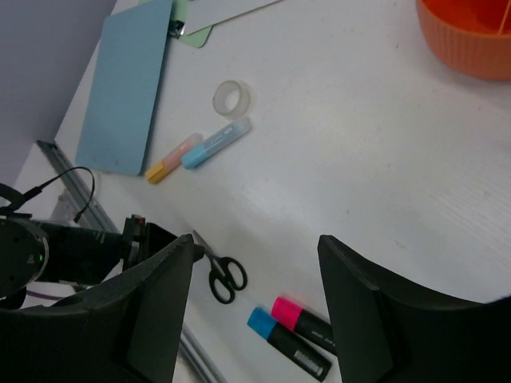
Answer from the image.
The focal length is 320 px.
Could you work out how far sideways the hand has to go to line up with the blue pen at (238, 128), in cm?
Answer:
2.4 cm left
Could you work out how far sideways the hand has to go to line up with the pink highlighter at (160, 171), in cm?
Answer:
14.8 cm left
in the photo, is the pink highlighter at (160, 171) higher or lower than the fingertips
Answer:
higher
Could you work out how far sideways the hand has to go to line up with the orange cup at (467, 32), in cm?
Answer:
15.0 cm right
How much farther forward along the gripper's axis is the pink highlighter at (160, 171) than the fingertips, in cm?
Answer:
27.0 cm
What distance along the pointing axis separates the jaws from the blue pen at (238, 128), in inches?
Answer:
10.3 in
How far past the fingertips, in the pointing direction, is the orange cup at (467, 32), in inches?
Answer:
5.8 in
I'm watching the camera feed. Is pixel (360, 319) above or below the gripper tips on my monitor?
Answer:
below
